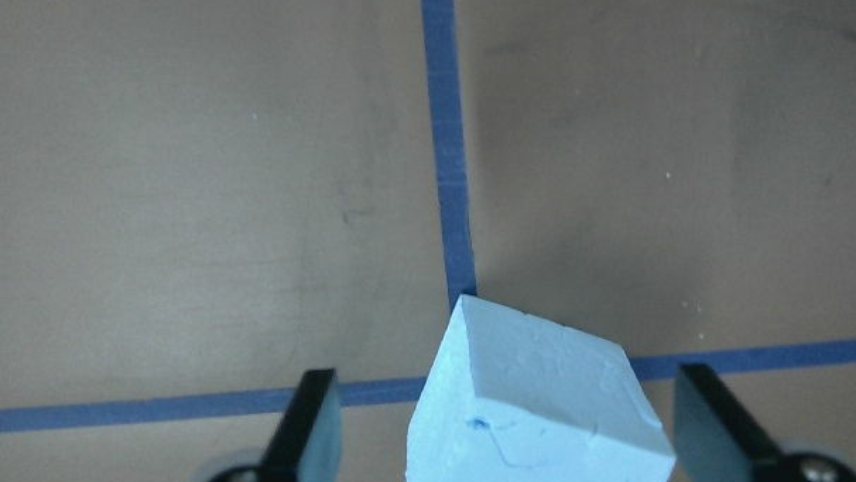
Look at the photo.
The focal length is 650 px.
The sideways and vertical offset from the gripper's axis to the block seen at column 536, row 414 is 0.4 inches right and 0.5 inches down.
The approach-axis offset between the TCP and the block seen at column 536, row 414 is 0.5 inches.
